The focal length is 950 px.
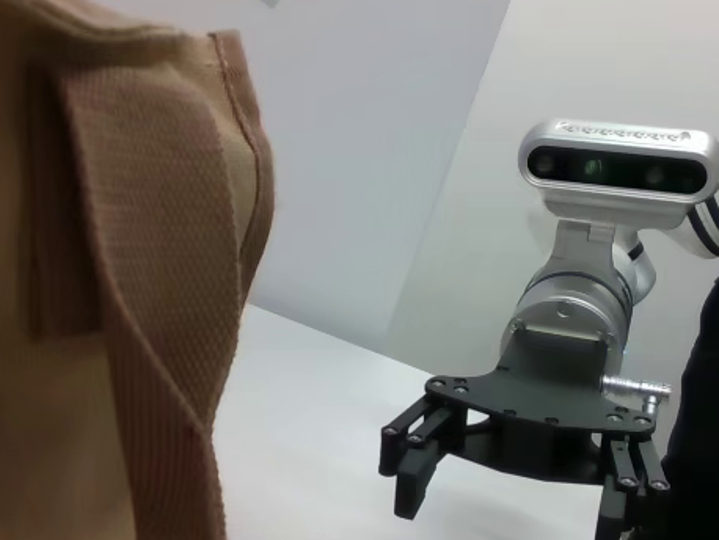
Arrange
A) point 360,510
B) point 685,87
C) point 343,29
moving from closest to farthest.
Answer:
1. point 360,510
2. point 343,29
3. point 685,87

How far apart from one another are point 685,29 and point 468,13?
35.9 centimetres

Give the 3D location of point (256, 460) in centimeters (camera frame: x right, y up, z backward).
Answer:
(-3.7, -6.8, -34.0)

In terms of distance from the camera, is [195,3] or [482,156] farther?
[482,156]

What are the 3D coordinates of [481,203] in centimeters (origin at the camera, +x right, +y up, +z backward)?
(11.2, 6.2, -88.6)

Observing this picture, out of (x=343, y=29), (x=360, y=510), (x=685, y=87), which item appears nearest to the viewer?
(x=360, y=510)

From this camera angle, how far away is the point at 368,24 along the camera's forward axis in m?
0.559

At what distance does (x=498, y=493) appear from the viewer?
39.0 centimetres

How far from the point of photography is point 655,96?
84.6 cm

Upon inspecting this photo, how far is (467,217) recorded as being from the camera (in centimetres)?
89.0

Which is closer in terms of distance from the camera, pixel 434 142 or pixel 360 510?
pixel 360 510

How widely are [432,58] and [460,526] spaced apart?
30.5 cm

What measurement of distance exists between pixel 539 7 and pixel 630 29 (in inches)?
3.18

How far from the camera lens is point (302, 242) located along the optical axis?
23.10 inches

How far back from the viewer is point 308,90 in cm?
56.9

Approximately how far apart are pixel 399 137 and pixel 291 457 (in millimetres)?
269

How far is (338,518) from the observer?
0.318 meters

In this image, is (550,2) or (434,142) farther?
(550,2)

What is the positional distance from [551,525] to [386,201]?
255 millimetres

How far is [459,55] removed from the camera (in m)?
0.560

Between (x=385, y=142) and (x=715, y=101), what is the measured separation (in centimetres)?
39.6

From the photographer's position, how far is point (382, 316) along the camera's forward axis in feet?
1.948

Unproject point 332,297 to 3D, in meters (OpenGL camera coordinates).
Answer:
(-0.017, -0.017, -0.592)
